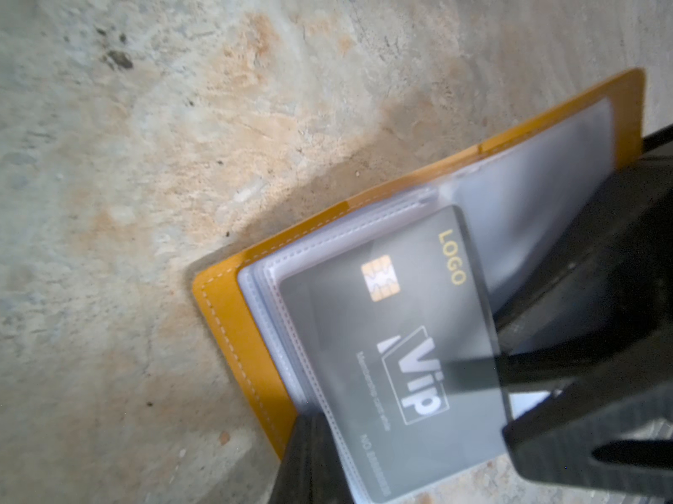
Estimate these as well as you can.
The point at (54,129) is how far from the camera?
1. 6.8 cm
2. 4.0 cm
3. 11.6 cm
1.
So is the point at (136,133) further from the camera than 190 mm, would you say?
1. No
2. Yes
1.
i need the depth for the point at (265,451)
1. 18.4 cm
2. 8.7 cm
2.
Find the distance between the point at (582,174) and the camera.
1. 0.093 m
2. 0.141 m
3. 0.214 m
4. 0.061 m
1.
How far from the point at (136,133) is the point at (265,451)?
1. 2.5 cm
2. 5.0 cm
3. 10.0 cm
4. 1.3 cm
3.
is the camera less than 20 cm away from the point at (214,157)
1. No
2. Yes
2.
